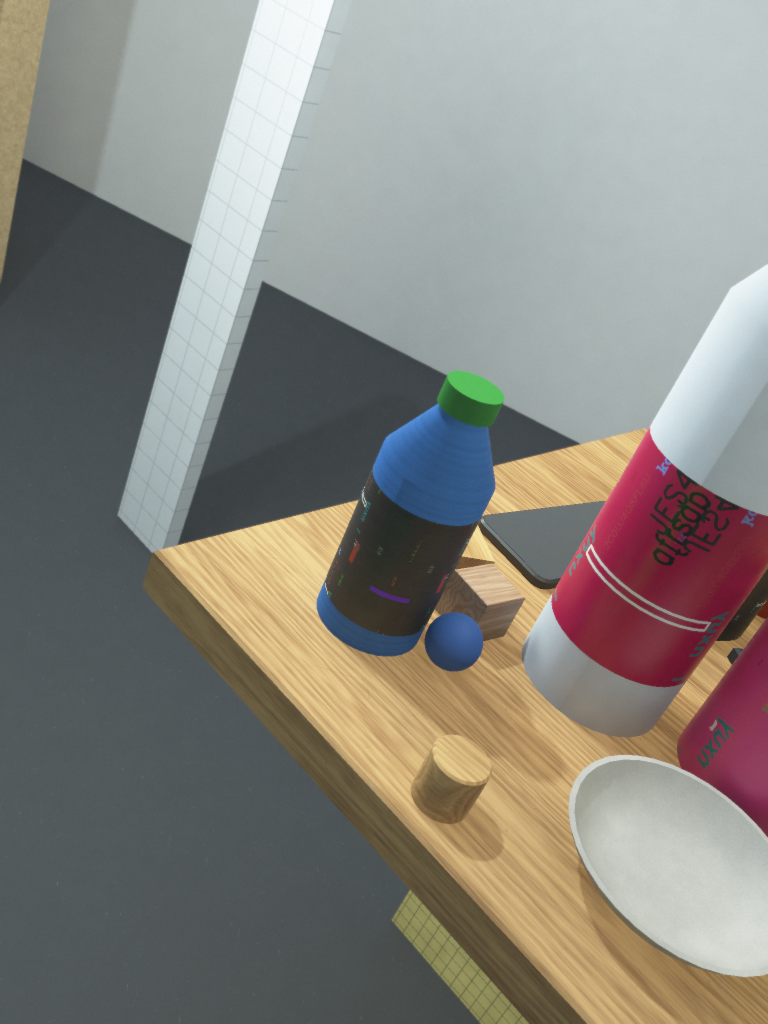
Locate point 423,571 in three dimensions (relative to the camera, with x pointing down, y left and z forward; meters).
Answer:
(0.030, -0.020, 0.510)

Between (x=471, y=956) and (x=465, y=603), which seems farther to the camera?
(x=465, y=603)

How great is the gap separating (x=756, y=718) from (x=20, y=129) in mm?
2342

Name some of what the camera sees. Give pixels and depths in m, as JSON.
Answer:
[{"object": "block", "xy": [482, 599], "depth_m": 0.562}, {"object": "ball", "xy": [453, 642], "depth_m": 0.531}]

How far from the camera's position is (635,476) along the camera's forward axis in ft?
1.677

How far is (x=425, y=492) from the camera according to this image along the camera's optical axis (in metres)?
0.484

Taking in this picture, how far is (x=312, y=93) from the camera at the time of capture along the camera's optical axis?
157.1cm

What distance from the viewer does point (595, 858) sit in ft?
1.537

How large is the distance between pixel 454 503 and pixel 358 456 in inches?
87.25

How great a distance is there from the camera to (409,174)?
10.277ft

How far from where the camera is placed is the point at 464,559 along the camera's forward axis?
0.597 meters

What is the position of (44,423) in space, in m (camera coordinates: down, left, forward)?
(-0.201, 0.771, 2.293)

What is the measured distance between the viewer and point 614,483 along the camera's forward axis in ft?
2.711

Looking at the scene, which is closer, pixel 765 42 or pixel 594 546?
pixel 594 546

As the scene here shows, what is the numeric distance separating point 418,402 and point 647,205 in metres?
0.879

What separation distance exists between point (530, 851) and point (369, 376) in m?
2.731

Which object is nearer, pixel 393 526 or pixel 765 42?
pixel 393 526

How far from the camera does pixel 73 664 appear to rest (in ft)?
5.708
